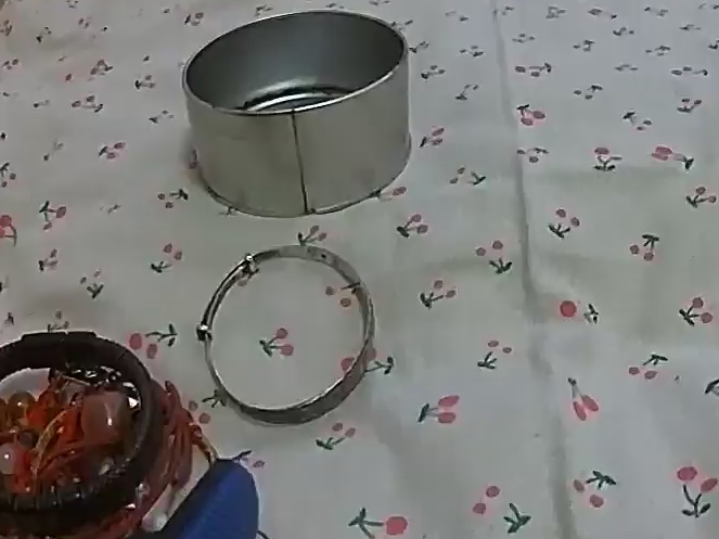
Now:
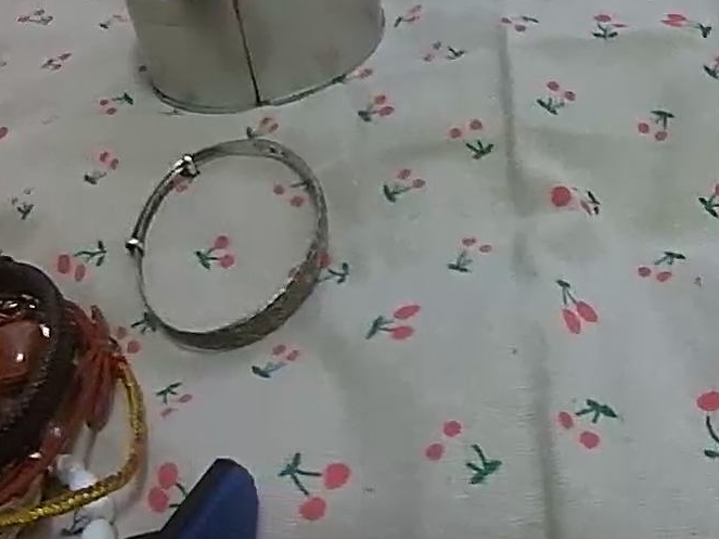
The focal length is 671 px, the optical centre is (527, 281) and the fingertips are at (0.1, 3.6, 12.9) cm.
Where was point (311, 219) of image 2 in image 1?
[359, 318]
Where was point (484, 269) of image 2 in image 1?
[507, 367]
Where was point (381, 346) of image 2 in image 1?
[429, 428]
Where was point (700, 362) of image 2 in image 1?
[679, 443]
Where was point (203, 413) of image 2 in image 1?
[273, 476]
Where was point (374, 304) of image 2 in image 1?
[419, 393]
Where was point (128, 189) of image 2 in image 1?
[194, 280]
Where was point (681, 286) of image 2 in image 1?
[664, 383]
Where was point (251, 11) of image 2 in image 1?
[304, 132]
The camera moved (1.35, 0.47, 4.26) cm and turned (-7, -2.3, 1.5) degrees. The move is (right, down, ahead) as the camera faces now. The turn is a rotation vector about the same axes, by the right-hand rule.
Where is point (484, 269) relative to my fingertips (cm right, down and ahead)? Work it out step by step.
Match in image 1: (507, 367)
Lens distortion: small
With the camera's turn undone = (507, 367) rotated by (7, 2.3, -1.5) degrees = (535, 285)
Disparity in x = 535 - 484 = 51 px
Pixels from centre = 535 - 527 = 8 px
Depth = (focal length * move right - pixels from centre * move ahead) / disparity = (671 * 1.35 - 8 * 4.26) / 51 = (905.85 - 34.08) / 51 = 871.77 / 51 = 17.1 cm
Right of the camera = (x - centre x) * depth / focal length = (484 - 527) * 17.1 / 671 = -1.1 cm
Down from the camera = (y - centre y) * depth / focal length = (269 - 281) * 17.1 / 671 = -0.3 cm
Offset = (right, down, depth) - fingertips = (-1.1, -0.3, 17.1) - (0.1, 3.6, 12.9) = (-1.2, -3.9, 4.2) cm
Between the fingers? no
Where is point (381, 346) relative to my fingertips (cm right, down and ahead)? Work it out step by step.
Match in image 1: (429, 428)
Lens distortion: small
With the camera's turn undone = (429, 428) rotated by (7, 2.3, -1.5) degrees = (461, 346)
Disparity in x = 461 - 381 = 80 px
Pixels from centre = 461 - 527 = -66 px
Depth = (focal length * move right - pixels from centre * move ahead) / disparity = (671 * 1.35 - (-66) * 4.26) / 80 = (905.85 - (-281.16)) / 80 = 1187.01 / 80 = 14.8 cm
Right of the camera = (x - centre x) * depth / focal length = (381 - 527) * 14.8 / 671 = -3.2 cm
Down from the camera = (y - centre y) * depth / focal length = (346 - 281) * 14.8 / 671 = 1.4 cm
Offset = (right, down, depth) - fingertips = (-3.2, 1.4, 14.8) - (0.1, 3.6, 12.9) = (-3.3, -2.2, 1.9) cm
Between the fingers? no
